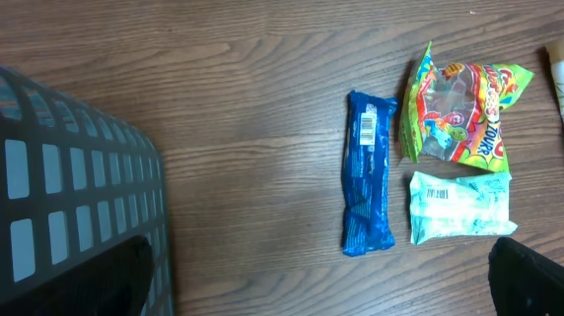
Q: With 390 mm more along my pointing direction, would I still be short of the white barcode label at pixel [367, 117]? Answer yes or no.
A: no
Q: Would the tool's pointing direction hit within 40 mm of the white barcode label at pixel [367, 117]? Answer yes or no.
A: no
Q: Tell me how much farther the gripper must advance to line up with the blue bar wrapper at pixel [369, 237]. Report lengths in mm. Leave out the unit.
A: 199
Q: Compared with the jaws, is the blue bar wrapper at pixel [369, 237] on the left or the right?
A: right
